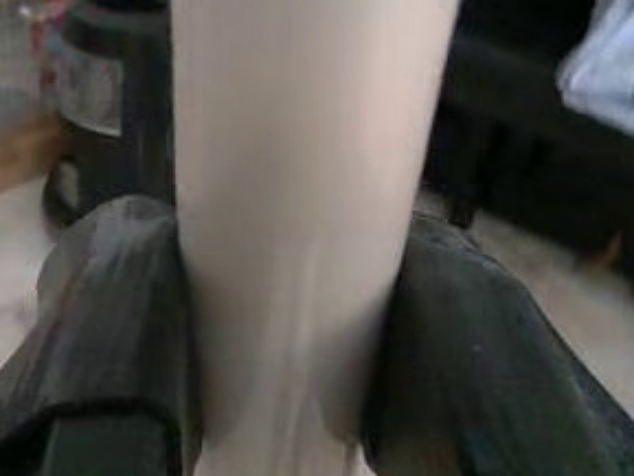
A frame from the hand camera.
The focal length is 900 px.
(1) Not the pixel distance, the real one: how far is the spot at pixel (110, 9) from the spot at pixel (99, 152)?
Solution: 0.185 m
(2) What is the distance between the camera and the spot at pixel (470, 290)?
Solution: 0.081 m
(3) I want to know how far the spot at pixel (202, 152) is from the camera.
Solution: 0.074 m
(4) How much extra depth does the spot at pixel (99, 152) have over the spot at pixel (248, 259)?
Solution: 1.072 m
